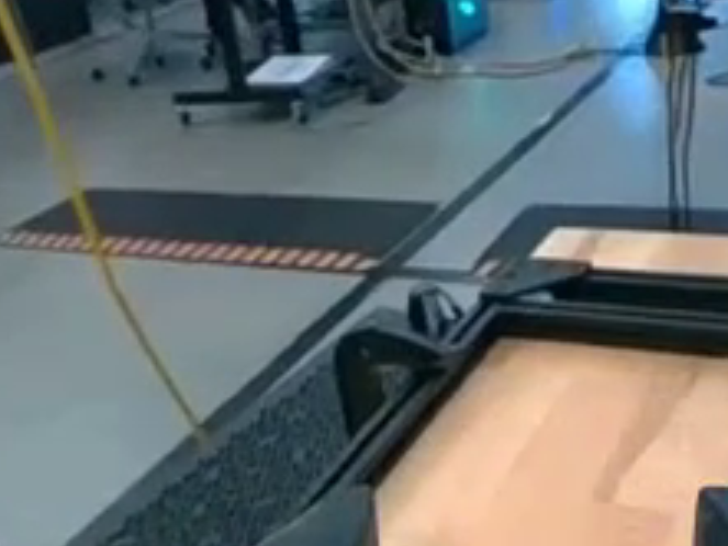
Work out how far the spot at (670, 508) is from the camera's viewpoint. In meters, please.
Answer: 0.51m or so.
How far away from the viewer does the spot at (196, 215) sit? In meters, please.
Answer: Its depth is about 3.52m.
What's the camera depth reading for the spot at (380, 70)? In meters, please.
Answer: 4.46m or so.
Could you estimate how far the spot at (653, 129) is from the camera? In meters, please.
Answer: 3.59m or so.
